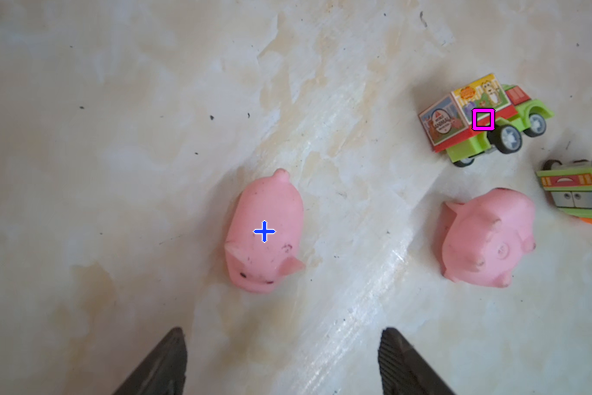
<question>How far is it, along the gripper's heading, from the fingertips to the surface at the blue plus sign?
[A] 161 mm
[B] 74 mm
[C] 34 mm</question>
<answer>C</answer>
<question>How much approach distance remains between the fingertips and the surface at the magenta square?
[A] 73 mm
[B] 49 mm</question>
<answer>A</answer>
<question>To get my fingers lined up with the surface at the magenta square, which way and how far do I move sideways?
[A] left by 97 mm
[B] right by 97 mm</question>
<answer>B</answer>
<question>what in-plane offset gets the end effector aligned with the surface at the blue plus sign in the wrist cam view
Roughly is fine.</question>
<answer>left by 7 mm, up by 16 mm</answer>
